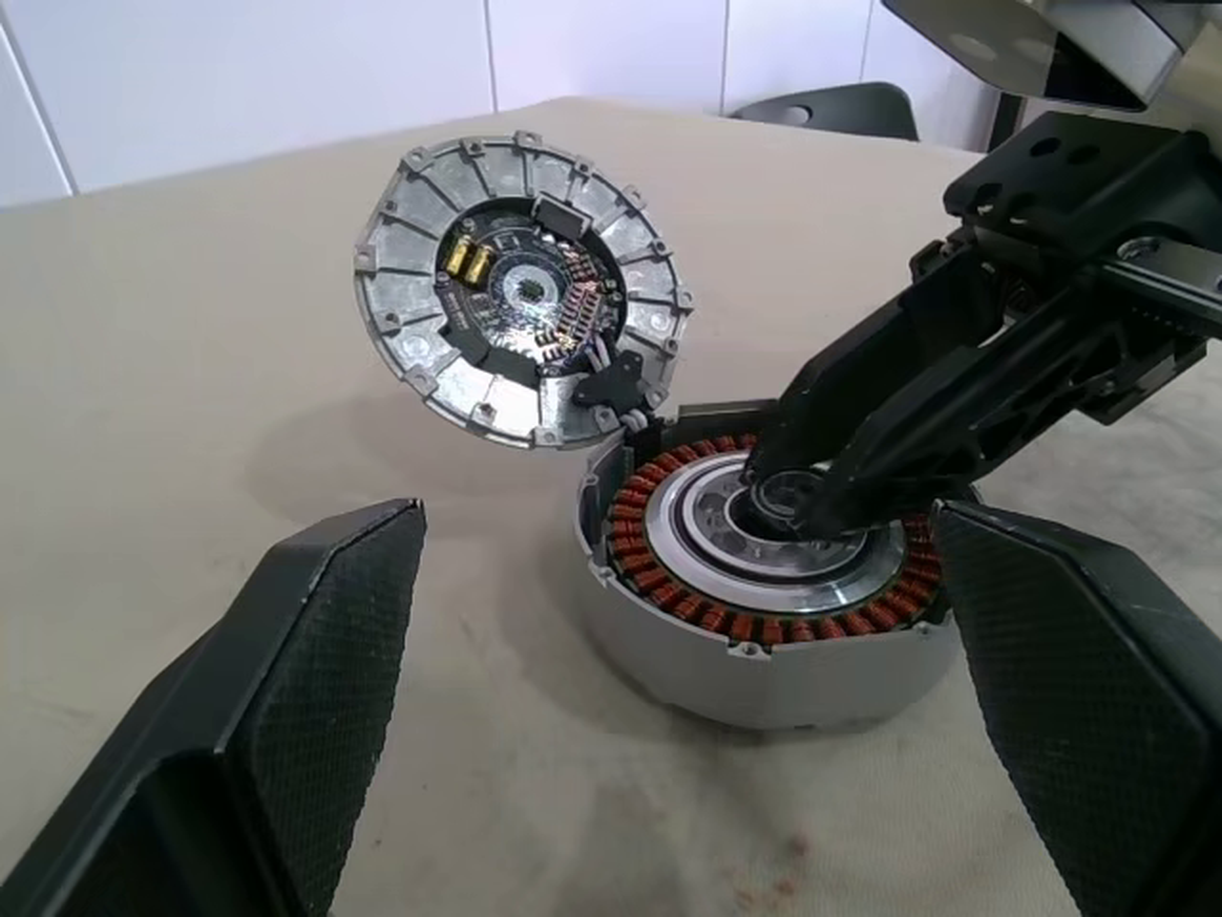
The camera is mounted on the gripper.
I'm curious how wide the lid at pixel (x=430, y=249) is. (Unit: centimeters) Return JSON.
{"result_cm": 8.8}

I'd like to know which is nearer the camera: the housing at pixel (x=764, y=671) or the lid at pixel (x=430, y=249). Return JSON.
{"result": "housing"}

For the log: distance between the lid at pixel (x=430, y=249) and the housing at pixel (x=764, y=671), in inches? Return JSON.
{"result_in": 5.1}

